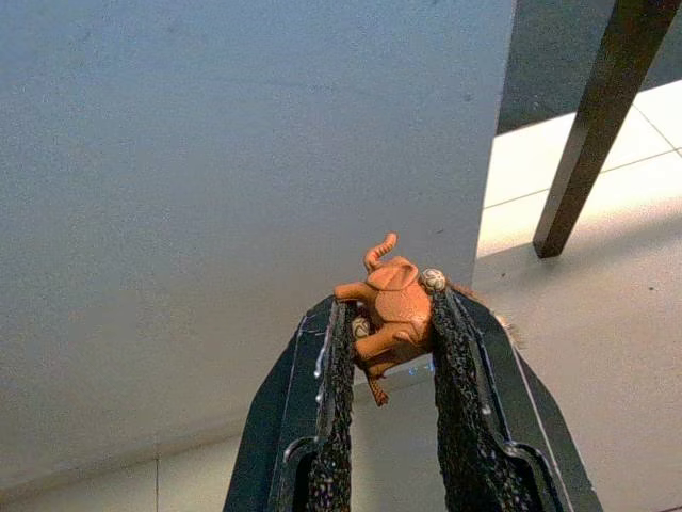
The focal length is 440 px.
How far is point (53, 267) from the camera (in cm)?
31.6
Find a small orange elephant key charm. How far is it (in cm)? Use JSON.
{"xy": [394, 335], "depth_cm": 10.1}
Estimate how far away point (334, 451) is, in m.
0.08
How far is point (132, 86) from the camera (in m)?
0.22
